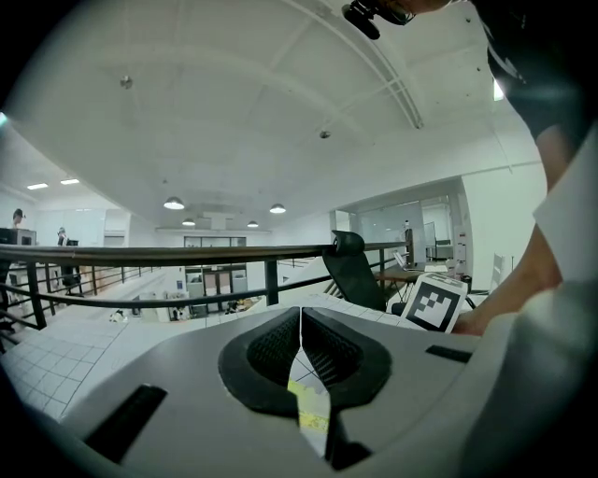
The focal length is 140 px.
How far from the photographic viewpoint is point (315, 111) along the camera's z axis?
89.14 inches

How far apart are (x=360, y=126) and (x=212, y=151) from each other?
3646 mm

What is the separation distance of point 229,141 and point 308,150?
203.6cm

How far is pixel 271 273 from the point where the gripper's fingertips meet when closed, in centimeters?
64.7

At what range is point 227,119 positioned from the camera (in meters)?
2.178

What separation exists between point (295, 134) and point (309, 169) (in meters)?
1.462

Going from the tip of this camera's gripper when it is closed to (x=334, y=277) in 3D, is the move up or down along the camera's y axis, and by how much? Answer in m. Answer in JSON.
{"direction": "down", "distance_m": 0.153}

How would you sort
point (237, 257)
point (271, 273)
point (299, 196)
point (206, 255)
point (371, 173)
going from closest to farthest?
point (206, 255), point (237, 257), point (271, 273), point (371, 173), point (299, 196)

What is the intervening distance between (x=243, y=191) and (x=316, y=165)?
2.963 m

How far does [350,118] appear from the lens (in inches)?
93.51

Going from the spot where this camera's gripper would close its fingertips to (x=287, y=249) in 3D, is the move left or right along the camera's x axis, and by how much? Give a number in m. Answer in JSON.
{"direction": "left", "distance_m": 0.081}

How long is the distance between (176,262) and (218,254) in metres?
0.185

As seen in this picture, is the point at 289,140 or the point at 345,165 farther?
the point at 345,165

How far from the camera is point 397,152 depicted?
2.805 metres

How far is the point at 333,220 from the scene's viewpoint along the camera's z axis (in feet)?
15.958

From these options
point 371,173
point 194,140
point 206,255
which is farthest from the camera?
point 371,173

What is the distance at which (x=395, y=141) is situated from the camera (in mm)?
2729

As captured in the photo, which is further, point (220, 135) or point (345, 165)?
point (345, 165)

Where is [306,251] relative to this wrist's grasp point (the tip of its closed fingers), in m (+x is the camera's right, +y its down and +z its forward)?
(0.025, 0.021, 0.725)

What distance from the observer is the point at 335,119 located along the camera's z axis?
2.431m

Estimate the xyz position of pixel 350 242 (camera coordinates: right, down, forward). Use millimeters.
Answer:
(330, 21, 898)

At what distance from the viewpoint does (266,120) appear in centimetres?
242.8

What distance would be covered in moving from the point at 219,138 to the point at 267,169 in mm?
1721

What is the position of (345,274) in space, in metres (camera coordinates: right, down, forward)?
(0.262, 0.210, 0.794)

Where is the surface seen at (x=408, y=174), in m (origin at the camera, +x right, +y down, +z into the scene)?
(2.689, -1.621, 2.828)

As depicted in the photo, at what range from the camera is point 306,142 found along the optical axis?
3134mm

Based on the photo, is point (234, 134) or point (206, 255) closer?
point (206, 255)
